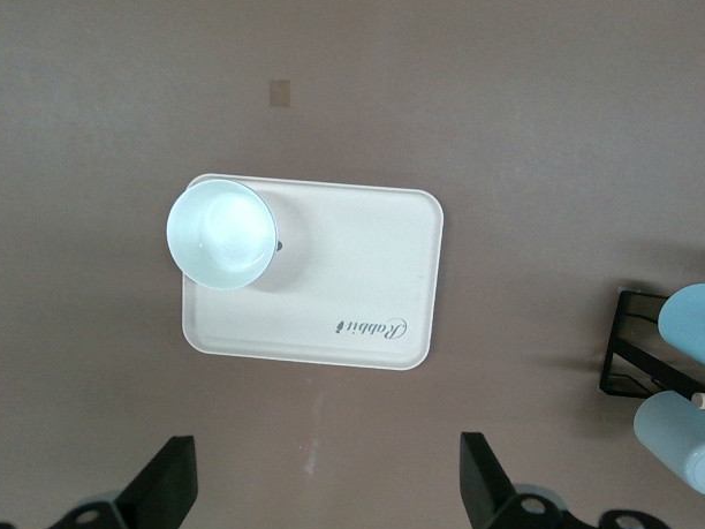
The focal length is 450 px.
Operator: From where this photo was taken, how far away is pixel (673, 95)?
A. 39.7 in B. 19.6 in
Robot: B
Operator: Depth reading at pixel (172, 383)?
A. 22.6 in B. 13.5 in
Robot: A
Operator: Find the distance between pixel (154, 129) and the camera.
A. 89.2 in B. 20.8 in C. 43.0 in
Robot: B
Operator: Has pixel (68, 256) got more than 50 in of space between it and the camera?
A. Yes B. No
Robot: B
